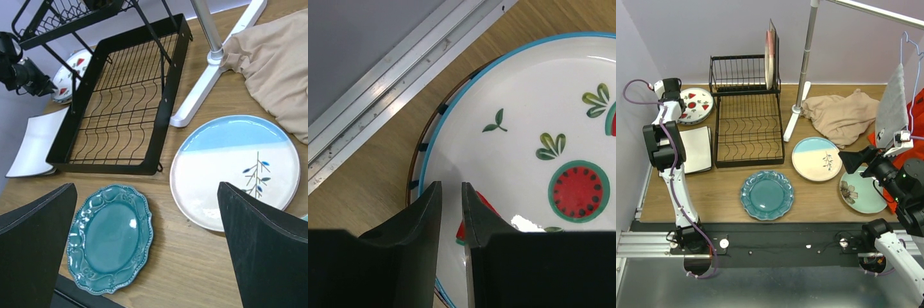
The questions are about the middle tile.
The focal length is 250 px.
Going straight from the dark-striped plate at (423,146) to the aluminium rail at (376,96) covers fifty millimetres.
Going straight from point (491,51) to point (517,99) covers forty-one millimetres.
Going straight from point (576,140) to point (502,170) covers fifty-two millimetres.
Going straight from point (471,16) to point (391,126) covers ninety-three millimetres.
